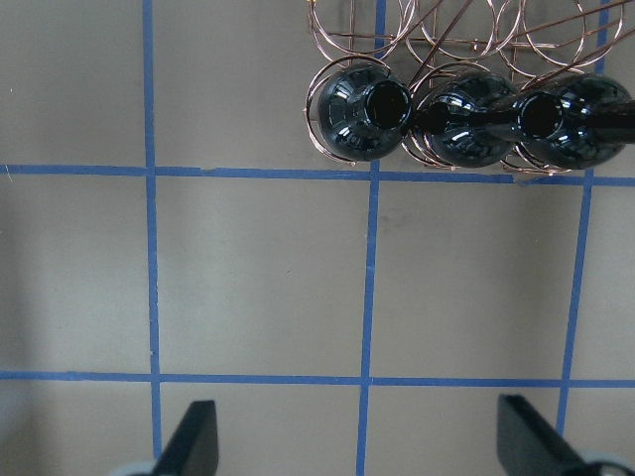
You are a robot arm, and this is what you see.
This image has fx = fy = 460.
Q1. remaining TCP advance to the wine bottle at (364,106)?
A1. 0.096 metres ahead.

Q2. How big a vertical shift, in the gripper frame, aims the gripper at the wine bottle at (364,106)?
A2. I'd say 0.121 metres up.

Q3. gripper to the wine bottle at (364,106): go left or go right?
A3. The answer is right.

